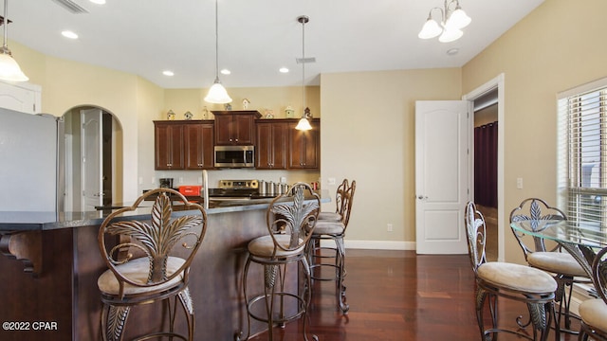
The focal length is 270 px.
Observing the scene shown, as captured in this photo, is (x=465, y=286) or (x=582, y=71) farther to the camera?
(x=465, y=286)

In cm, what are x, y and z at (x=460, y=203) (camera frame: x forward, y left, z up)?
(412, -238, -50)

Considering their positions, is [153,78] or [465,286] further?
[153,78]

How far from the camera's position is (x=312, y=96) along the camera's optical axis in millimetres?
5266

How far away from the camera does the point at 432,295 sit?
9.15 feet

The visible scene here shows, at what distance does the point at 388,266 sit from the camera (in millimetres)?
3604

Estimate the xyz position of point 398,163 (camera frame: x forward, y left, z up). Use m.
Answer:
(4.41, -1.55, 0.12)

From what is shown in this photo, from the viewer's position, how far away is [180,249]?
5.60ft

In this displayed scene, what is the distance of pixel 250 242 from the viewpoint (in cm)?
193

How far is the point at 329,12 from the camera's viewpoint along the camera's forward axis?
9.44 ft

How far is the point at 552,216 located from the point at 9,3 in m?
5.47

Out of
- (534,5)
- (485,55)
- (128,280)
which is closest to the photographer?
(128,280)

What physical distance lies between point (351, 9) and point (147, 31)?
2.41m

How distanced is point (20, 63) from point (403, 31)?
495 cm

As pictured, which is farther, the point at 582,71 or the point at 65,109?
the point at 65,109

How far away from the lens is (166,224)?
126 cm

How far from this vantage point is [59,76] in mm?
4051

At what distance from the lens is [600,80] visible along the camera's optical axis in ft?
6.97

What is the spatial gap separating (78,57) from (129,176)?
75.5 inches

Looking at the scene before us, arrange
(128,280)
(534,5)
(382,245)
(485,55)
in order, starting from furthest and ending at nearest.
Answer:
(382,245) > (485,55) > (534,5) > (128,280)

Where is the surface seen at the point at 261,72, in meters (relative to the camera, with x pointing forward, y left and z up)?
(4.62, 0.72, 1.67)

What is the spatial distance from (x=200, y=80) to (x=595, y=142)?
5.36m

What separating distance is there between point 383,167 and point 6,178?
4322 mm
